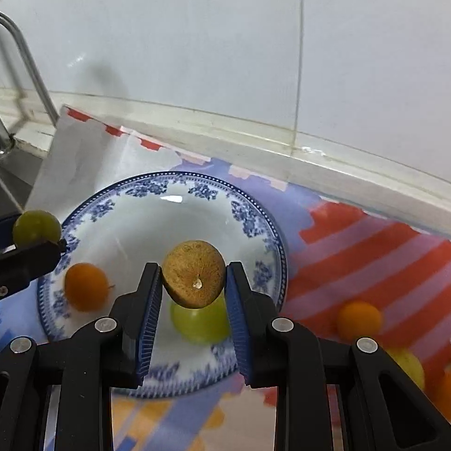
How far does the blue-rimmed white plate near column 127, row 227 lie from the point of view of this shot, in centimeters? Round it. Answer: 27 centimeters
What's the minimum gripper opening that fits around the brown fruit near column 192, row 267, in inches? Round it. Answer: 1 inch
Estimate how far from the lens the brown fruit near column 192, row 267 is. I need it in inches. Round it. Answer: 4 inches
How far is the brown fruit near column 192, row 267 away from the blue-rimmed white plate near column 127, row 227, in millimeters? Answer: 174 millimeters
